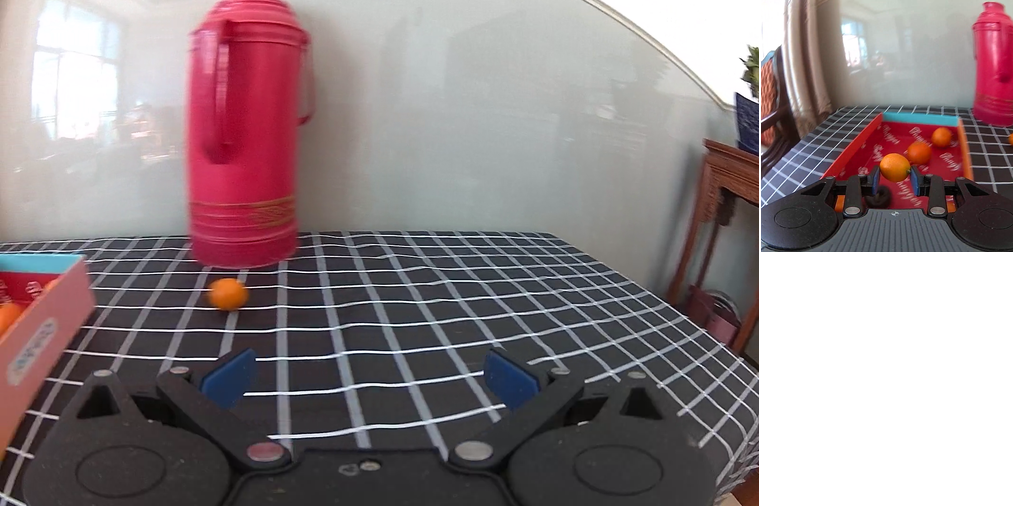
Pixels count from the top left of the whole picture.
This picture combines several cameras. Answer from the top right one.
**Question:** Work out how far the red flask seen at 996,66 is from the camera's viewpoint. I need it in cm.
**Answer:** 25.2

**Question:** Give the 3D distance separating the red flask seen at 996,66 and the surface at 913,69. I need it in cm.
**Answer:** 28.0

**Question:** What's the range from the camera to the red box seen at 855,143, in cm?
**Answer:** 22.0

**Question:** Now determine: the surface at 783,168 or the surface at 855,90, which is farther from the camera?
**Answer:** surface at 855,90

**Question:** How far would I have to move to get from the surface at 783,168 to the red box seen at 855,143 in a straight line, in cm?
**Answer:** 20.4

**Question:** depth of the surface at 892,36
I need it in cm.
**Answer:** 43.8

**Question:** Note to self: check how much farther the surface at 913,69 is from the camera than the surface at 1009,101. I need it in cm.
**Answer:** 19.7

